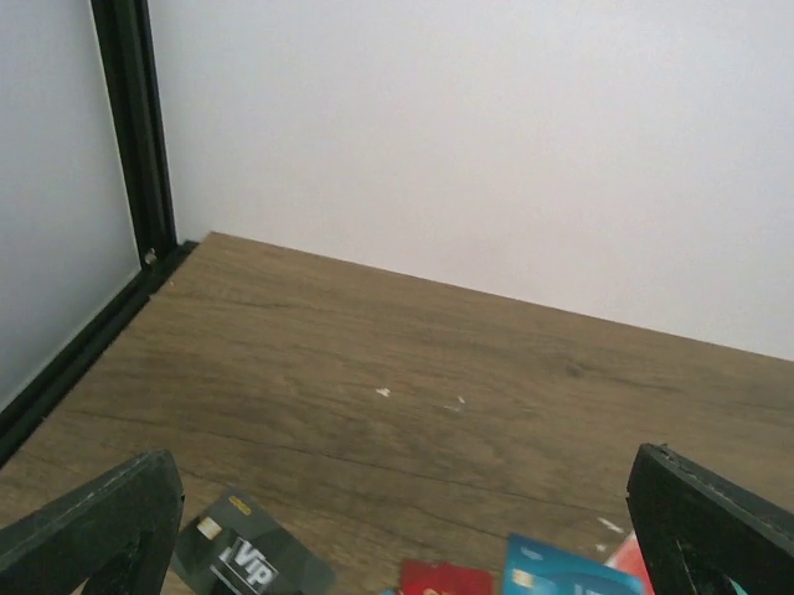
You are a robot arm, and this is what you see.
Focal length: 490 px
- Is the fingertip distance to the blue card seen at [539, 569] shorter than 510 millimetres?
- yes
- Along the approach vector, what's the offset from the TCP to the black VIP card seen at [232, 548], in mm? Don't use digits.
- one hundred eighteen millimetres
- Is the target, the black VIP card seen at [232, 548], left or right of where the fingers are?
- left
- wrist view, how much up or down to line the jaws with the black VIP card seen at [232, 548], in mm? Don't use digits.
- one hundred seventy-one millimetres down
